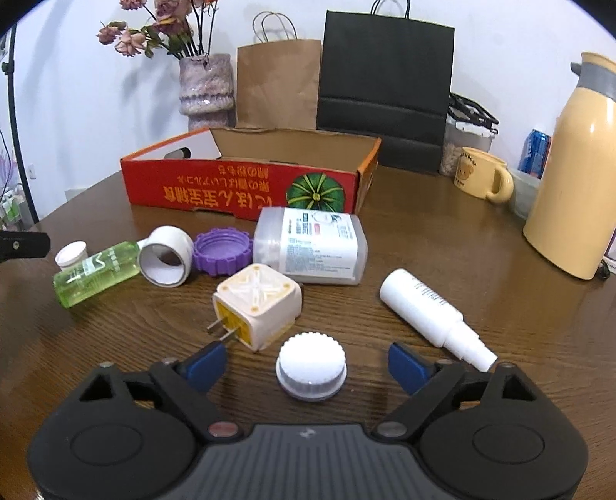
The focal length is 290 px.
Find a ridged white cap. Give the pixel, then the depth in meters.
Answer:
[311, 365], 0.152 meters

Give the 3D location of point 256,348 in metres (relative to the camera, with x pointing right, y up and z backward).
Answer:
(-0.033, -0.044, -0.170)

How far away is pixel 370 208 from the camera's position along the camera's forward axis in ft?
1.167

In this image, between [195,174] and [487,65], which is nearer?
[195,174]

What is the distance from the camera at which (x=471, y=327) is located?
199 mm

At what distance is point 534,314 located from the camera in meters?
0.209

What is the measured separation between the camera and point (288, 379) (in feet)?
0.487

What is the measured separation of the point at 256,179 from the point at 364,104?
1.139ft

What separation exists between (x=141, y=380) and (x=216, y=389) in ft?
0.271

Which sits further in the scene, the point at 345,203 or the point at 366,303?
the point at 345,203

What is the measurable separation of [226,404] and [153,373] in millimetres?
80

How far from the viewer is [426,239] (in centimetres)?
30.2

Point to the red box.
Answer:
(239,185)

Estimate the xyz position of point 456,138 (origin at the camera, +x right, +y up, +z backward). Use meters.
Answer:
(0.294, 0.280, -0.470)

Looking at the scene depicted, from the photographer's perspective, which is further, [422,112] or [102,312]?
[422,112]

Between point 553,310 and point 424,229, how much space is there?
0.596ft

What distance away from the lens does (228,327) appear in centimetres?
17.9

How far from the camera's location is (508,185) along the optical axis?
374 mm

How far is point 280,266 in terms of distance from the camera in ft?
0.681
